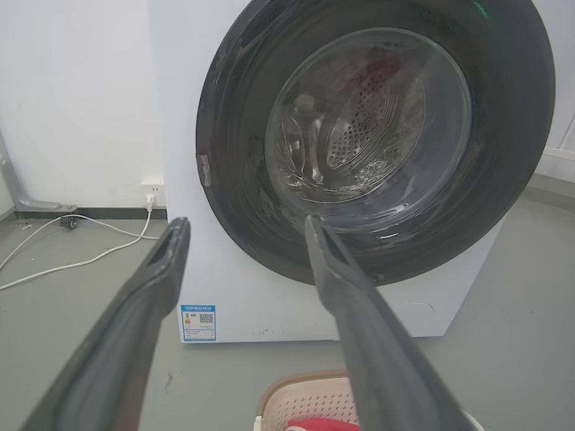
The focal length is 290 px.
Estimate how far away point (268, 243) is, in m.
0.491
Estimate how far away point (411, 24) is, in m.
0.355
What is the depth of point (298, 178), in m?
0.499
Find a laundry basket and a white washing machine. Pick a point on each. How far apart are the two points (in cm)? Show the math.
Laundry basket: pixel (305, 395), depth ≈ 47.1 cm
White washing machine: pixel (356, 109), depth ≈ 45.4 cm
Offset in the image plane ≈ 46.5 cm
Depth offset = 47.1 - 45.4 = 1.7 cm
Distance = √(offset in the image plane² + depth offset²) = √(46.5² + 1.7²) = 46.5 cm
